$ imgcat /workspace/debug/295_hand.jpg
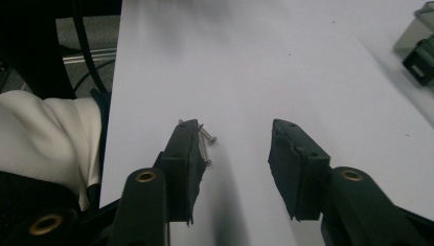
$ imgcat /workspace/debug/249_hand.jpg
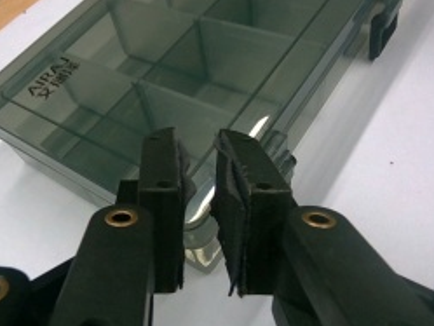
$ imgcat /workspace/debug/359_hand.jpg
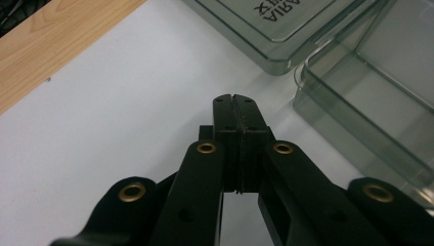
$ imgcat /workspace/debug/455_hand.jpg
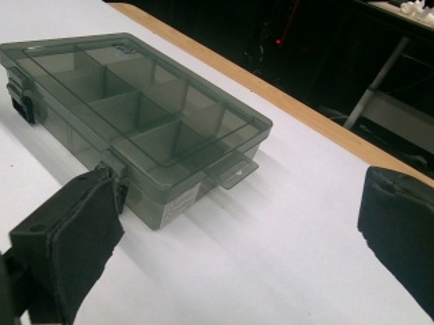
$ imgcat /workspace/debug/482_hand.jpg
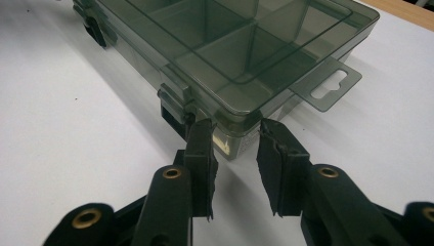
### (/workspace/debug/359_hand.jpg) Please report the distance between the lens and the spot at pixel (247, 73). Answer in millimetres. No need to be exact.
Approximately 130 mm.

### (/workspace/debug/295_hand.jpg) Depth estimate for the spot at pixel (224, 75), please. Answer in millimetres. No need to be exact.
Approximately 189 mm.

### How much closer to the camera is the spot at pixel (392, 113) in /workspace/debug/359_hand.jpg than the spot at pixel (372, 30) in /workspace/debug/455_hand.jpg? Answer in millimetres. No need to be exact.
1417 mm.

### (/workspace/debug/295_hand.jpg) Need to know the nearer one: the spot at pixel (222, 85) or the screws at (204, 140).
The screws at (204, 140).

